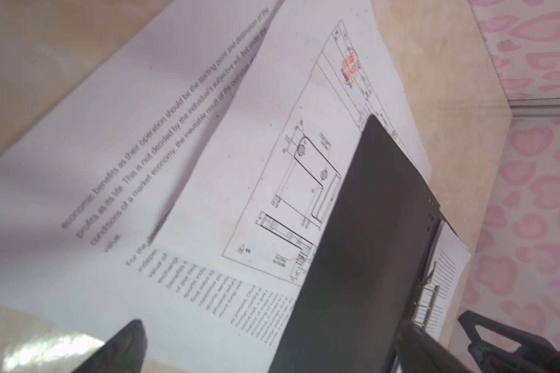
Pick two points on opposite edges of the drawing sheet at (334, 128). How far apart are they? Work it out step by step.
Real size ≈ 21.6 cm
Edges: (252, 282), (382, 40)
Apparent size = √((382 - 252)² + (282 - 40)²) = 275 px
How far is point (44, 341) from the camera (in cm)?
10.9
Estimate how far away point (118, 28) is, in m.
0.106
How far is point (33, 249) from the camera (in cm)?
10.2
